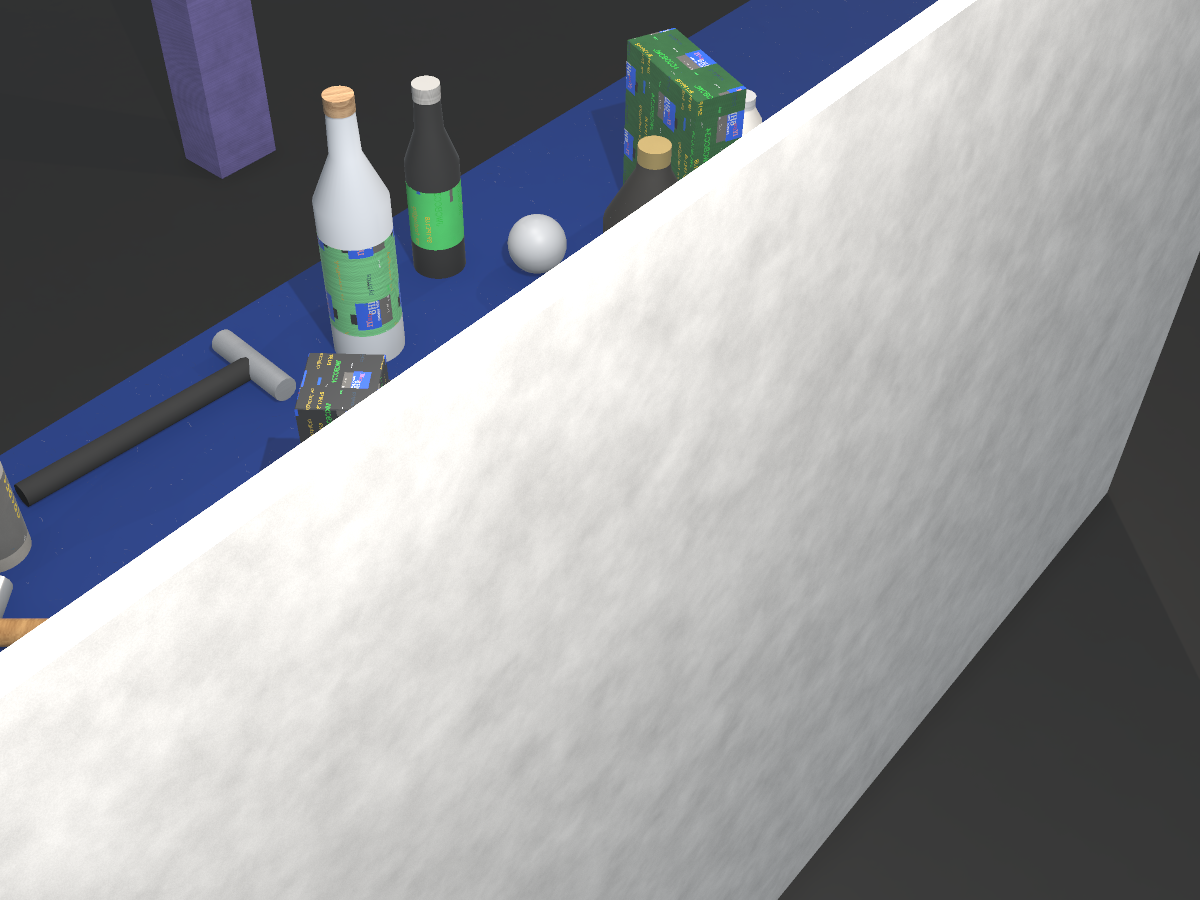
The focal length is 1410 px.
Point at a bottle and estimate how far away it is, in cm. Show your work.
Location: (356, 239)
Edges: (317, 230), (391, 219)
Size in the image = √((391 − 317)² + (230 − 219)²) = 75 px
True size ≈ 7.3 cm
Distance = focal length × true size ÷ size in the image = 1410 × 7.3 ÷ 75 = 137.2 cm
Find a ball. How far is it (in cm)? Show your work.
Location: (537, 243)
Edges: (508, 244), (566, 244)
Size in the image = 566 − 508 = 58 px
True size ≈ 6.5 cm
Distance = focal length × true size ÷ size in the image = 1410 × 6.5 ÷ 58 = 158.0 cm
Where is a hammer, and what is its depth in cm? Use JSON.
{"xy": [162, 416], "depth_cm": 140.6}
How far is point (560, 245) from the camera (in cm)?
158.1
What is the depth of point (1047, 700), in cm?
211.1
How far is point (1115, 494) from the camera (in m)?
2.42
